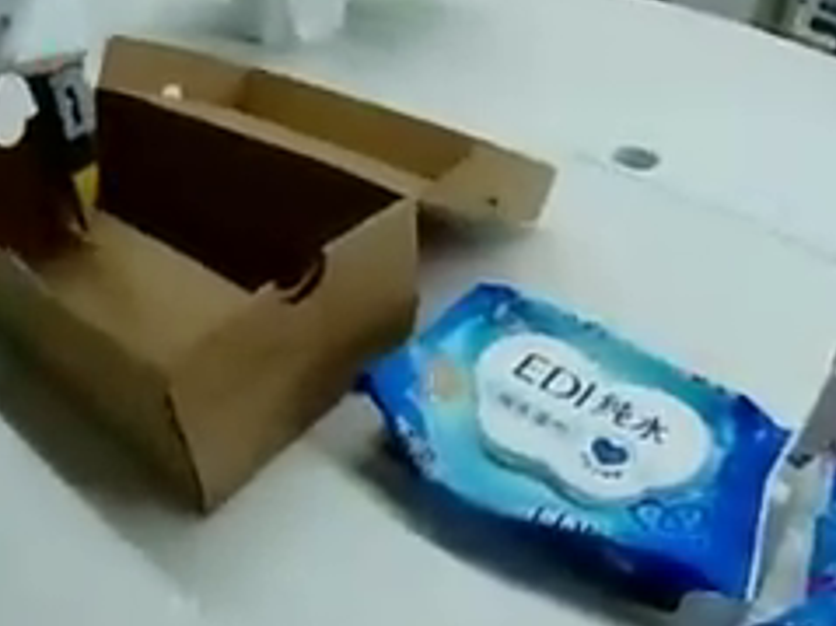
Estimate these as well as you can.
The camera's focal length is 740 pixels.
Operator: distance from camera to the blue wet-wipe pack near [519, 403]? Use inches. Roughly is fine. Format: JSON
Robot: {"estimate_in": 13}
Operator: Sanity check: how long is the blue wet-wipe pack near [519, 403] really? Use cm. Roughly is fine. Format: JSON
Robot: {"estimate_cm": 17}
